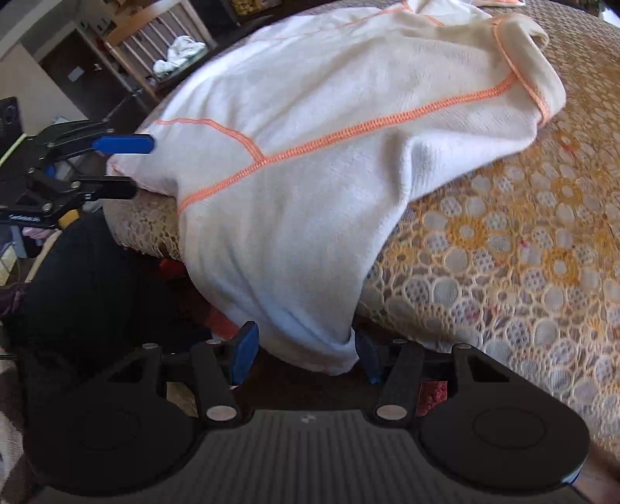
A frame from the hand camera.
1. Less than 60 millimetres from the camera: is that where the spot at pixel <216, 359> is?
No.
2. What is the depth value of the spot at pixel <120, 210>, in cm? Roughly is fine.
About 28 centimetres.
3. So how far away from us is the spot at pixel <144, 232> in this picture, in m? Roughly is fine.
About 0.23 metres.
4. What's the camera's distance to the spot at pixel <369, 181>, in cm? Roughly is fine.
About 13 centimetres.
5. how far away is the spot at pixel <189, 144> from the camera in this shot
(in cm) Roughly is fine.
About 24 centimetres.
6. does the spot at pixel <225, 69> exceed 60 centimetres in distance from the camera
No.
